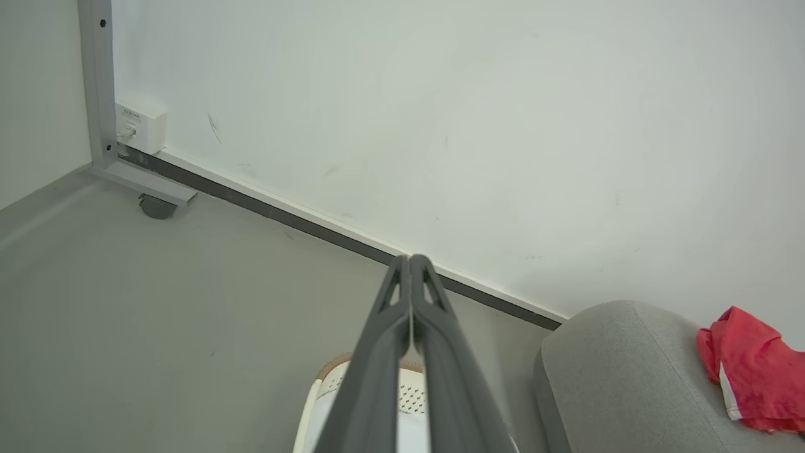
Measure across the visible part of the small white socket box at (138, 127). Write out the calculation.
Physical span ≈ 10.0 cm
Endpoints: (134, 148), (145, 101)
Span in the image = √((145 - 134)² + (148 - 101)²) = 48 px
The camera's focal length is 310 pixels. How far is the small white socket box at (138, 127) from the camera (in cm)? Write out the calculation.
Depth = focal length × physical span / span in the image = 310 × 10.0 / 48 = 64.6 cm
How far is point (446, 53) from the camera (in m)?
0.56
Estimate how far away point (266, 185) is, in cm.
72.7
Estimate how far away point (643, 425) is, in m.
0.45
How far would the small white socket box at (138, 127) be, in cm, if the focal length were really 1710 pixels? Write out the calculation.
Depth = focal length × physical span / span in the image = 1710 × 10.0 / 48 = 356.2 cm
